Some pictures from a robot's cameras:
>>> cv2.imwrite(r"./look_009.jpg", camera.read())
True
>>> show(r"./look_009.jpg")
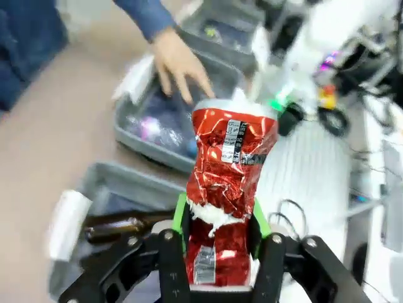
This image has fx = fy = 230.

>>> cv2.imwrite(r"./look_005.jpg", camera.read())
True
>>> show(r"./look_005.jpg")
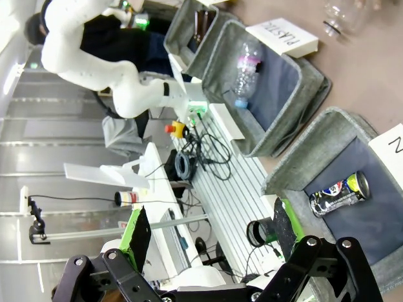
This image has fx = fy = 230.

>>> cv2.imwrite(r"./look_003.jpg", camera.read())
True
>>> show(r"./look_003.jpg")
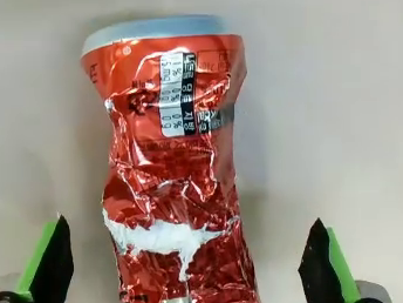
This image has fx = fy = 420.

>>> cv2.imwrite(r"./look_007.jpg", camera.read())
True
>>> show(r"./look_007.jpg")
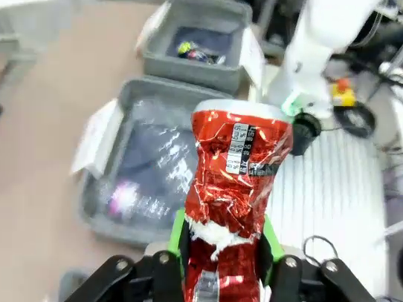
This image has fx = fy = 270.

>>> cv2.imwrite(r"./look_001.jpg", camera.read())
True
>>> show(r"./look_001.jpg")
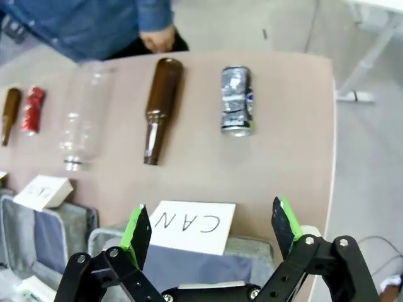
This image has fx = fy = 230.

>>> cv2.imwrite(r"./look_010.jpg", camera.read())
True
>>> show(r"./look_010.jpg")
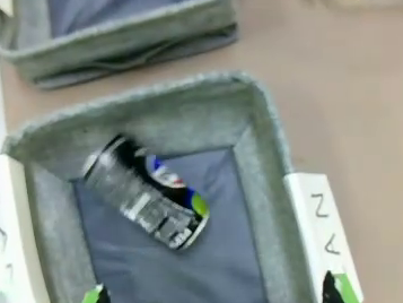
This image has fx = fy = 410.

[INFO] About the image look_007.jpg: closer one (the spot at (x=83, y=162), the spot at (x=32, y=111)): The spot at (x=83, y=162).
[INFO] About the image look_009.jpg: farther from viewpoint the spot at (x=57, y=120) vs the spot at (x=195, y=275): The spot at (x=57, y=120).
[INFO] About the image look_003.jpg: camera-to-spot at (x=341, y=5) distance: 167 millimeters.
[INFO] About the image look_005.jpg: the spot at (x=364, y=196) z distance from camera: 315 millimeters.
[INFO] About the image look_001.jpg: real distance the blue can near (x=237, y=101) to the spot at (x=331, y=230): 1125 millimeters.
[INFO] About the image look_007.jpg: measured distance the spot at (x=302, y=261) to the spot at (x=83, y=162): 376 millimeters.
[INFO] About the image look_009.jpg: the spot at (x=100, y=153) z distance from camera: 488 millimeters.
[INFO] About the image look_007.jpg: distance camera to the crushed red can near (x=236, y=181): 115 millimeters.
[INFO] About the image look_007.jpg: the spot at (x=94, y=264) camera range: 414 millimeters.
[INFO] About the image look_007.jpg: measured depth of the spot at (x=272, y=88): 792 millimeters.
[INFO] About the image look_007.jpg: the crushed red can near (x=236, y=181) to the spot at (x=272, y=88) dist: 736 millimeters.
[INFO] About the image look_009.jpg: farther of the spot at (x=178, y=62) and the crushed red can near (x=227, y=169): The spot at (x=178, y=62).
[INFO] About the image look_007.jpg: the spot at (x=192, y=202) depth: 126 millimeters.
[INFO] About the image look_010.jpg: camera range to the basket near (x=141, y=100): 321 millimeters.
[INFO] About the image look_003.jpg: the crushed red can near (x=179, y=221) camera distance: 123 millimeters.
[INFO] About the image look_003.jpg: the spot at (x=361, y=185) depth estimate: 186 millimeters.
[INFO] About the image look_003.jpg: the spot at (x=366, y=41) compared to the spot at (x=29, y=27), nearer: The spot at (x=29, y=27).
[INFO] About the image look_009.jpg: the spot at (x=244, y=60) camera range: 582 millimeters.
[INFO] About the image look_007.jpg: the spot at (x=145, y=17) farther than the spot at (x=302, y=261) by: 654 millimeters.
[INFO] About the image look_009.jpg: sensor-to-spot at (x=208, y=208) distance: 124 millimeters.
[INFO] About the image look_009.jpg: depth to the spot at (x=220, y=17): 748 millimeters.
